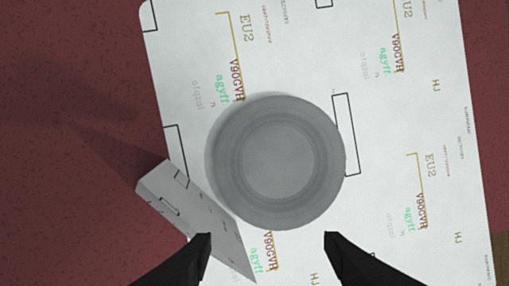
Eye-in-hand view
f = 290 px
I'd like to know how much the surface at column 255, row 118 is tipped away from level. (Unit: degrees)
27
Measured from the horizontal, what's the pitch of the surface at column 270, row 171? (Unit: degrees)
0
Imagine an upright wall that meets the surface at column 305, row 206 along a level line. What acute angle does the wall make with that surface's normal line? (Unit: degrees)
28
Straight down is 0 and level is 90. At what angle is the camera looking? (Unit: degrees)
10
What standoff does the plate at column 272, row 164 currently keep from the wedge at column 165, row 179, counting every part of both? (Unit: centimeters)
0.8
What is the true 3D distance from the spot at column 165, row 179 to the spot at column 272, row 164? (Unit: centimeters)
15.6
